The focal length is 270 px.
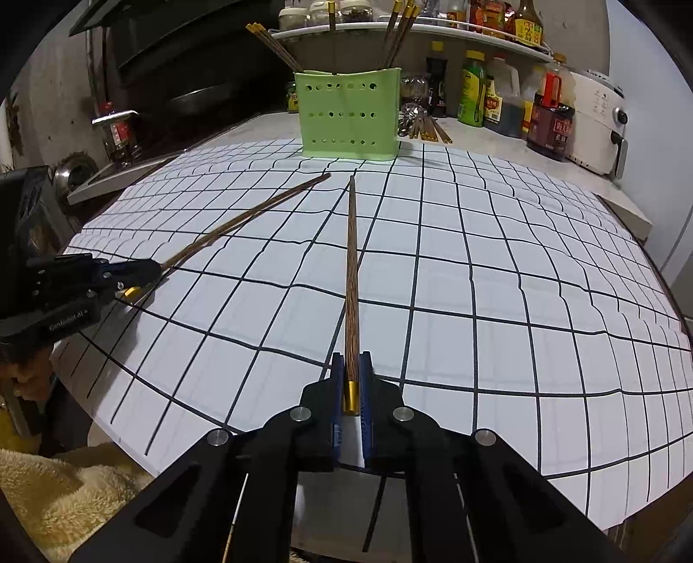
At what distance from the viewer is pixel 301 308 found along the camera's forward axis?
162mm

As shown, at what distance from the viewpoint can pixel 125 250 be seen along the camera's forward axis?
220 mm

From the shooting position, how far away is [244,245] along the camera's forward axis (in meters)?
0.21

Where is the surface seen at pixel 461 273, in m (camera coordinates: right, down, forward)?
(0.080, -0.016, 0.178)

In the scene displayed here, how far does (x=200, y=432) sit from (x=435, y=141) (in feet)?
1.75

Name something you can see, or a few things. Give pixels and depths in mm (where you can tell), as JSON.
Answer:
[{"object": "white grid-lined mat", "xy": [476, 282], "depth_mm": 172}, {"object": "white appliance", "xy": [599, 121]}, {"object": "green holder", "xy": [346, 116], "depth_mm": 300}, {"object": "yellow towel", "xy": [52, 494]}]

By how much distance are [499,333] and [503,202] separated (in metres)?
0.19

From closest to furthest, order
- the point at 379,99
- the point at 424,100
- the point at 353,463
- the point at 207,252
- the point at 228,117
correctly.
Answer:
the point at 353,463, the point at 207,252, the point at 379,99, the point at 424,100, the point at 228,117

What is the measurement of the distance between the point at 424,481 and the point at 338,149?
1.265 feet

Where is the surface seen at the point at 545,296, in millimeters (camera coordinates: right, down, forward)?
(145, 0, 159)

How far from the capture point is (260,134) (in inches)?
20.36

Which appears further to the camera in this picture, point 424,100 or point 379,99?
point 424,100

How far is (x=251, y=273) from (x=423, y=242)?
13.4 cm

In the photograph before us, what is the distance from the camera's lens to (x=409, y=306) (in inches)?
6.31

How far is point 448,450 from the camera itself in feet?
0.20

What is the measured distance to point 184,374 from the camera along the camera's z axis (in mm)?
130

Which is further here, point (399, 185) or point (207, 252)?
point (399, 185)

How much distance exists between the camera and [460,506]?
0.04 meters
